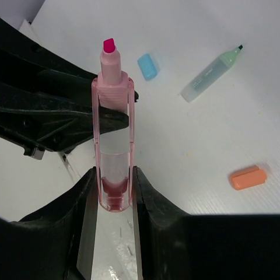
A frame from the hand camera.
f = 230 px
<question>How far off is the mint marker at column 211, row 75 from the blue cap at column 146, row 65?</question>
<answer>11.3 cm</answer>
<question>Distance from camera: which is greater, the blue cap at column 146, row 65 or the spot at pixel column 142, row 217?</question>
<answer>The blue cap at column 146, row 65</answer>
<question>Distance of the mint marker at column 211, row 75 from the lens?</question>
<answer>34.5 cm</answer>
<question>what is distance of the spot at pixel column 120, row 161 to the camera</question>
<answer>14.6 cm</answer>
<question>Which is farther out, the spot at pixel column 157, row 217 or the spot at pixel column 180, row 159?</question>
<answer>The spot at pixel column 180, row 159</answer>
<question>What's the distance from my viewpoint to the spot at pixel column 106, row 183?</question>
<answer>14.7 cm</answer>
